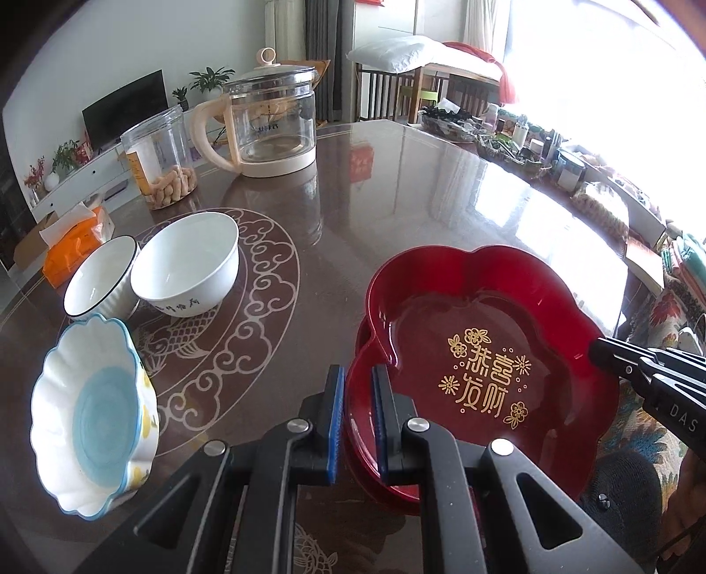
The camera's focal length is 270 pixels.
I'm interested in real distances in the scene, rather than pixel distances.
measured distance the spot at pixel (435, 400) to the spot at pixel (507, 241): 0.266 m
more distant of the spot at pixel (163, 365) / the spot at pixel (181, 126): the spot at pixel (181, 126)
lens-to-spot at pixel (435, 400) distance: 0.151 m
nearer item, the spot at pixel (507, 241) vs the spot at pixel (494, 402): the spot at pixel (494, 402)
the spot at pixel (352, 504) depth value: 0.144 m
depth at the spot at pixel (531, 423): 0.141 m
real distance the spot at pixel (163, 365) to the spot at pixel (352, 504): 0.196 m
